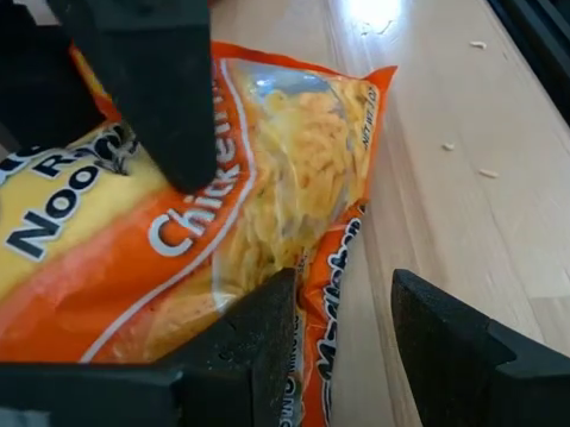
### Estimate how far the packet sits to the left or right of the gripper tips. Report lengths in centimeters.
5.3cm left

